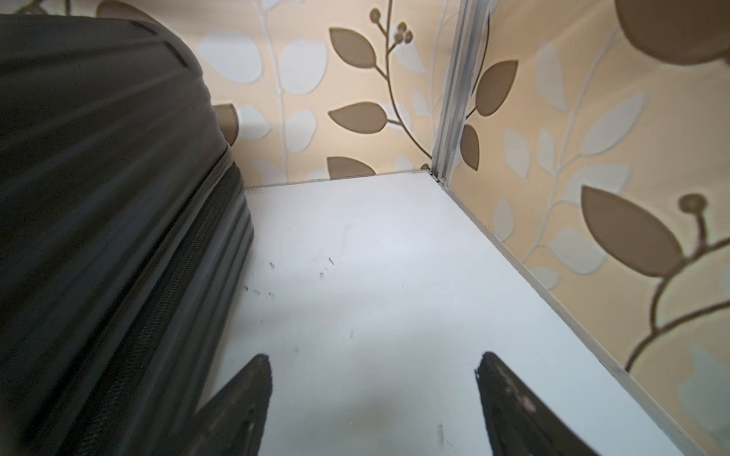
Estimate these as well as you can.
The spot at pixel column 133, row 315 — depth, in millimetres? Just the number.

136

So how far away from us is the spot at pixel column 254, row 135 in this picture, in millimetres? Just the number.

436

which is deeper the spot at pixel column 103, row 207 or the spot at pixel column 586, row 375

spot at pixel column 586, row 375

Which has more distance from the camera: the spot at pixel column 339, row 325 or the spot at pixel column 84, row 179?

spot at pixel column 339, row 325

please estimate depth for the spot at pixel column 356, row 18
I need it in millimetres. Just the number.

397

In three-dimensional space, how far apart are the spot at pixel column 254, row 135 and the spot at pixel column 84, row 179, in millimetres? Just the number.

350

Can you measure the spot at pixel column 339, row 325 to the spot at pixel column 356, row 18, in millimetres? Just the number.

417

